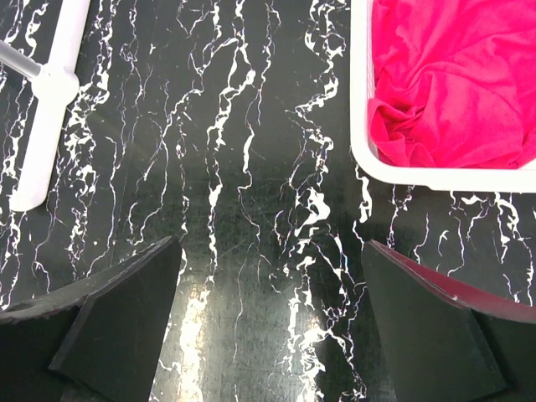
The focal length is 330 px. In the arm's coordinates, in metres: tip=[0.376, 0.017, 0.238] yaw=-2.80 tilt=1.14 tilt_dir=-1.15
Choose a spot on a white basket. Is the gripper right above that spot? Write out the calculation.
White basket: pixel (507, 180)
Where the gripper would land: (307, 273)
Gap right in the picture ≈ 0.163 m
Gap up in the picture ≈ 0.060 m
Picture right, in the arm's axes = (cos(yaw), sin(yaw)) = (cos(-2.80), sin(-2.80)) = (-0.942, -0.335)
Picture up, in the arm's axes = (-sin(yaw), cos(yaw)) = (0.335, -0.942)
Move = gap right × picture right + gap up × picture up = 0.163 × (-0.942, -0.335) + 0.060 × (0.335, -0.942) = (-0.133, -0.111) m
Target = tip + move = (0.376, 0.017) + (-0.133, -0.111) = (0.243, -0.094) m
Length of the move = √((-0.133)² + (-0.111)²) = 0.173 m
Lined up (within 0.02 m)? 0.173 ≥ 0.02, so no
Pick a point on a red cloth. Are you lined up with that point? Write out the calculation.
Red cloth: pixel (453, 105)
Where the gripper would land: (307, 273)
Gap right in the picture ≈ 0.146 m
Gap up in the picture ≈ 0.143 m
Picture right, in the arm's axes = (cos(yaw), sin(yaw)) = (cos(-2.80), sin(-2.80)) = (-0.942, -0.335)
Picture up, in the arm's axes = (-sin(yaw), cos(yaw)) = (0.335, -0.942)
Move = gap right × picture right + gap up × picture up = 0.146 × (-0.942, -0.335) + 0.143 × (0.335, -0.942) = (-0.090, -0.184) m
Target = tip + move = (0.376, 0.017) + (-0.090, -0.184) = (0.286, -0.167) m
Length of the move = √((-0.090)² + (-0.184)²) = 0.205 m
Lined up (within 0.02 m)? 0.205 ≥ 0.02, so no
